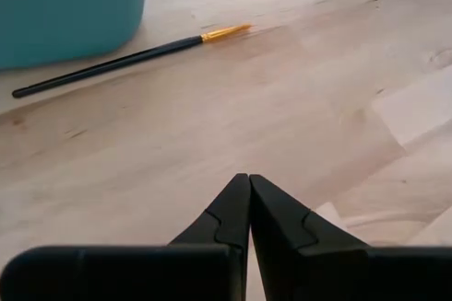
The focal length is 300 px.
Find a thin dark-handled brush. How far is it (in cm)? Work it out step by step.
Location: (166, 49)
Opposite edges: (12, 95), (249, 24)
Span in pixels = sqrt((249 - 12)^2 + (95 - 24)^2) = 247 px
Real span: about 17.5 cm
Depth = focal length * real span / span in pixels = 300 * 17.5 / 247 = 21.3 cm
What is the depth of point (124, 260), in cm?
3.5
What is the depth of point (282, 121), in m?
0.213
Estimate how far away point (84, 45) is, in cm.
18.8
